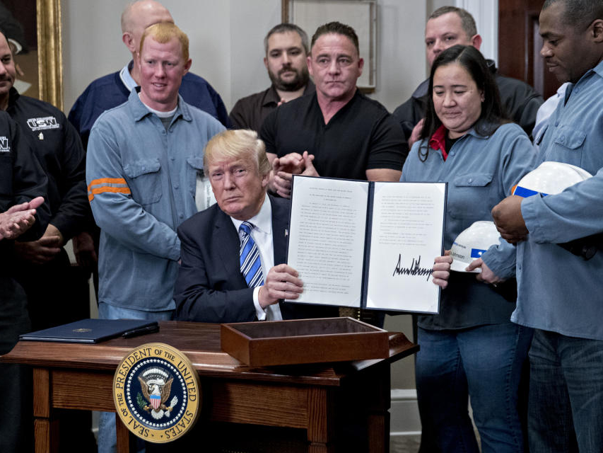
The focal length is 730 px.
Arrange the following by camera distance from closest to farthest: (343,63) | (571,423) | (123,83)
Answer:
(571,423) < (343,63) < (123,83)

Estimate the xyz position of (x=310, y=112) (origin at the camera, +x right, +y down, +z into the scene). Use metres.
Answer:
(0.04, -0.49, 3.17)

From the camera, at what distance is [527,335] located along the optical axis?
2.45 metres

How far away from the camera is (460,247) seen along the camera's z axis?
2433mm

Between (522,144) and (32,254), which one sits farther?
(32,254)

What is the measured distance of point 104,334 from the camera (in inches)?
81.7

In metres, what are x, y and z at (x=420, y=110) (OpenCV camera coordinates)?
(0.58, -0.56, 3.55)

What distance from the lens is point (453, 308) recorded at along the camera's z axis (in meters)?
2.48

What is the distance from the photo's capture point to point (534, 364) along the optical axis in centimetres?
218

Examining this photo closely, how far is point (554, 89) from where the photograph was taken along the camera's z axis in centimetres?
418

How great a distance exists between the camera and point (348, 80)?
10.1ft

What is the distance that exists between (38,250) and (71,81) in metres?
1.42

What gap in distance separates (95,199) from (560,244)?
1744 mm

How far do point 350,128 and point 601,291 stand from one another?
4.56ft

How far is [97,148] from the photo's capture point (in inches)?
114

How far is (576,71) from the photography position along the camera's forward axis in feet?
6.85

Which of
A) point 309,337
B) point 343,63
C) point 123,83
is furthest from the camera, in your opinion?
point 123,83

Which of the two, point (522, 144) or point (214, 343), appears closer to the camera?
point (214, 343)

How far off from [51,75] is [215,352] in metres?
2.72

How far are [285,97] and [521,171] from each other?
182 cm

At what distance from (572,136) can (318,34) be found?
4.69 feet

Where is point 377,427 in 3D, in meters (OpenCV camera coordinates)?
(0.21, 0.56, 2.03)

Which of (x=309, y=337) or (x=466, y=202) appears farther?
(x=466, y=202)
